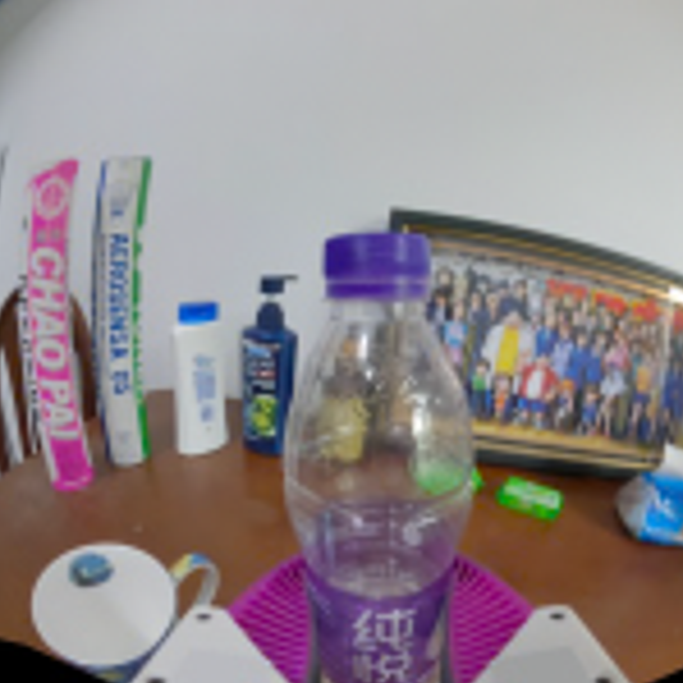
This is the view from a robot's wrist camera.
The framed group photograph at (579, 355) to the spot at pixel (135, 433), how far?
around 62.4 cm
Point to a blue cap.
(199, 313)
Locate a white mug with one point.
(116, 602)
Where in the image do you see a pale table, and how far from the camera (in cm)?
not in the image
How much distance lies between the spot at pixel (176, 153) and the blue label at (268, 364), point to point?
around 47.8 cm
Give an estimate of the distance between the spot at pixel (446, 116) and the spot at pixel (231, 511).
around 62.7 cm
I'm trying to figure out if the spot at pixel (625, 263) or the spot at pixel (84, 524) is closer to the camera. Which?
the spot at pixel (84, 524)
